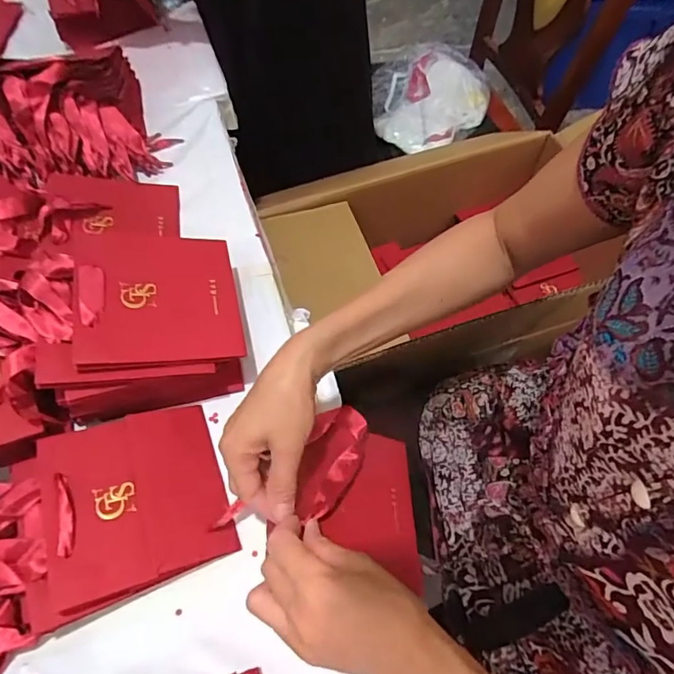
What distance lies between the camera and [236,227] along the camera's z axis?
0.58m

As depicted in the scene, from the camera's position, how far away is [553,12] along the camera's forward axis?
102.1cm

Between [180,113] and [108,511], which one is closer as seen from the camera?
[108,511]

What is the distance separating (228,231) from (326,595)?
16.26 inches

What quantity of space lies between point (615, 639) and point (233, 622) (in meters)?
0.28

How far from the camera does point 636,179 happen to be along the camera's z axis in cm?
28.7

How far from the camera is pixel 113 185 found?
589 mm

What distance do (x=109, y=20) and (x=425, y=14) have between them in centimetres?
156.7

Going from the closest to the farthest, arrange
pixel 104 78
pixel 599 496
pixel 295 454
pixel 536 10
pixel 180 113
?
pixel 599 496 → pixel 295 454 → pixel 104 78 → pixel 180 113 → pixel 536 10

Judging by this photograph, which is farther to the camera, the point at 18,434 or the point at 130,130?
the point at 130,130

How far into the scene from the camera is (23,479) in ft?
1.39

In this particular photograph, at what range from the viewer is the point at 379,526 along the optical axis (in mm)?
436

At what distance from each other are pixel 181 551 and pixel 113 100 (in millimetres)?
535

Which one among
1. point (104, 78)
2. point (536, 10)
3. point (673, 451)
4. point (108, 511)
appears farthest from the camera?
point (536, 10)

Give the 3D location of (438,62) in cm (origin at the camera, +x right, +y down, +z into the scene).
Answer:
(23.5, -63.6, 115.2)

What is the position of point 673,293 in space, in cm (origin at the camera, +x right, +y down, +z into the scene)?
(14.9, -1.9, 21.9)

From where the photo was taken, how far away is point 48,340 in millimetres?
412

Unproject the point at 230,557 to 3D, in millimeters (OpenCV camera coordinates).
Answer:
(-90, 186, 420)

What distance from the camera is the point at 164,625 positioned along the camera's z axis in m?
0.40

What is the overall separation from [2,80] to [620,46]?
1.59 meters

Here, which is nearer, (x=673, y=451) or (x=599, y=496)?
(x=673, y=451)

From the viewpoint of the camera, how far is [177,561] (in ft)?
1.30

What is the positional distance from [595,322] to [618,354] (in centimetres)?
2.7
